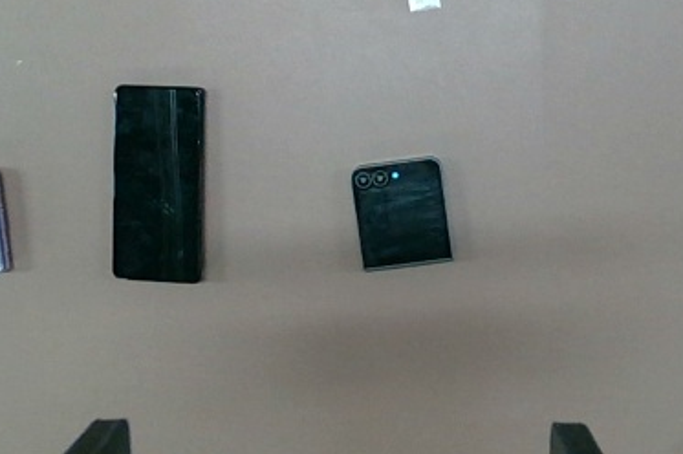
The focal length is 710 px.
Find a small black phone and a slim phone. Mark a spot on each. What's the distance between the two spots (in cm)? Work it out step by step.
Small black phone: pixel (403, 227), depth ≈ 56.2 cm
Slim phone: pixel (158, 145), depth ≈ 55.6 cm
Difference in the image plane ≈ 20.3 cm
Depth difference = 56.2 − 55.6 = 0.6 cm
Distance = √(difference in the image plane² + depth difference²) = √(20.3² + 0.6²) = 20.3 cm
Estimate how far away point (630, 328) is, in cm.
56.9
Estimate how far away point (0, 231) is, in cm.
57.4
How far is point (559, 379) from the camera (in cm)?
57.7
